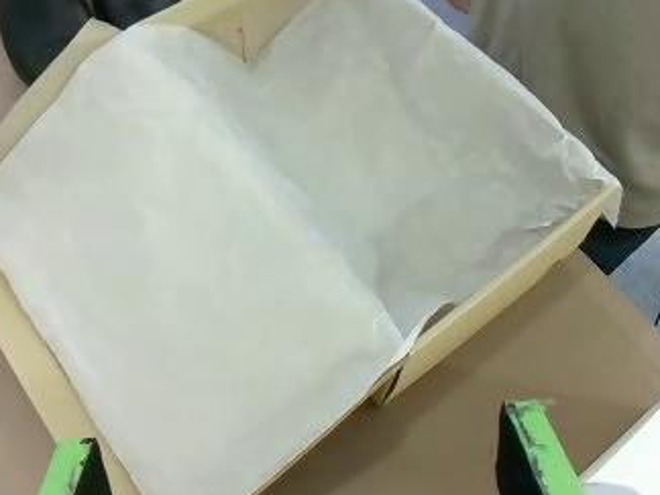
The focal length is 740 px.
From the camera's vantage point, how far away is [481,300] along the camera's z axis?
45.3 cm

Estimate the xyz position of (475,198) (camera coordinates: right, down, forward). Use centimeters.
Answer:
(12.2, -4.0, 61.0)

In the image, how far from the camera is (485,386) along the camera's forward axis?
551 millimetres

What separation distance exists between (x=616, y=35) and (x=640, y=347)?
0.851ft

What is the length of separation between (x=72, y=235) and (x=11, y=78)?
23.3cm

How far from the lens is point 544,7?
0.616 metres

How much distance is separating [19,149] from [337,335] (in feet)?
1.001

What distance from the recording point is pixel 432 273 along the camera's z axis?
591 mm

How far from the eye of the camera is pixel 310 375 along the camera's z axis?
442 millimetres

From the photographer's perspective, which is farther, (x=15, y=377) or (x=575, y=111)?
(x=575, y=111)

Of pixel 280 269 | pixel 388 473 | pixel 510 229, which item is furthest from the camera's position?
pixel 510 229

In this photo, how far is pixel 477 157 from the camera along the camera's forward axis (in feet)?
1.962

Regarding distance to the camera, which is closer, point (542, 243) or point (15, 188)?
point (542, 243)

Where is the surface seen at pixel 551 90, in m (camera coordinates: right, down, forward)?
(0.212, -0.147, 0.671)

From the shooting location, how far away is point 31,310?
53.5 cm

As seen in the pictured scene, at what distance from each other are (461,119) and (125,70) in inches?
10.62

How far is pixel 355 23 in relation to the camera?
0.632 m
